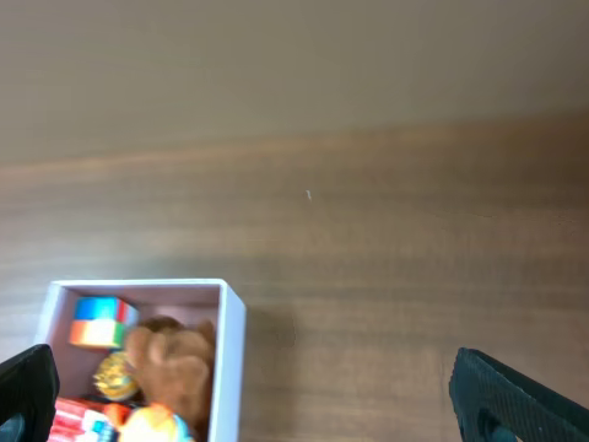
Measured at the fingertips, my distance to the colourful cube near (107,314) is 38.2 cm.
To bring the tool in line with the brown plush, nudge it left.
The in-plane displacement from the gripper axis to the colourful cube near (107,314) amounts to 16.6 cm to the left and 20.3 cm down.
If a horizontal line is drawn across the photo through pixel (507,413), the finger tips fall above it.
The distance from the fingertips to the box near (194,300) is 35.7 cm.
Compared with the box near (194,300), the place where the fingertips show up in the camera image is lower.
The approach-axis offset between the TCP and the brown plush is 21.1 cm.
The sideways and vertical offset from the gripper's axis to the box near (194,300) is 7.2 cm to the left and 19.3 cm down.
